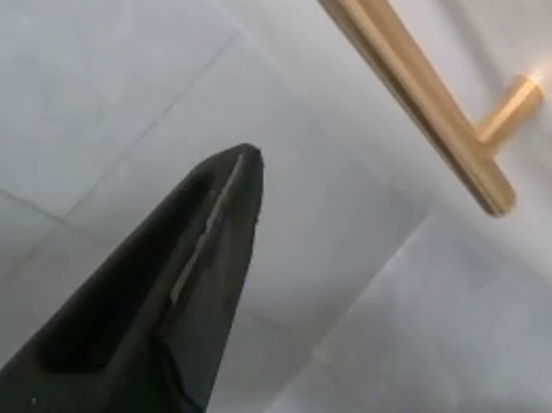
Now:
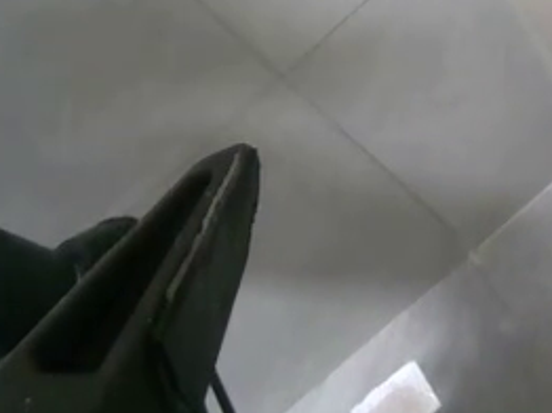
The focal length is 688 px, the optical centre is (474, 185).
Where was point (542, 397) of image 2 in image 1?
out of view
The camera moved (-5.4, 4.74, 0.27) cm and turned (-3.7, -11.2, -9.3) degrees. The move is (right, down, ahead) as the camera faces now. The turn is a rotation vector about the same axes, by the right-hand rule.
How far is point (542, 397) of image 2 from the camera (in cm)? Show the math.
Match in image 1: out of view, so can't triangulate
Depth ≈ 83.1 cm
